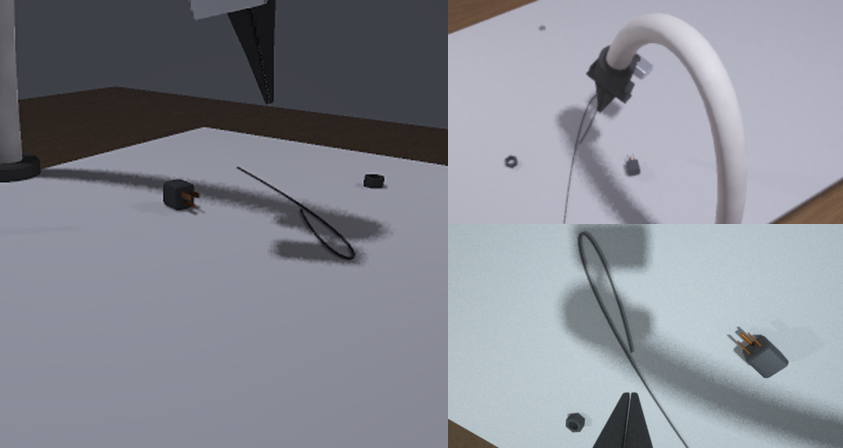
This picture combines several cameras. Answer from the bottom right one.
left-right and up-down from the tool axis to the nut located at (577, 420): Left by 9.6 cm, down by 14.7 cm
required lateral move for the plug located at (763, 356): Right
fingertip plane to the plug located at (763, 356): 7.7 cm
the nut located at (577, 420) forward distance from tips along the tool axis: 15.9 cm
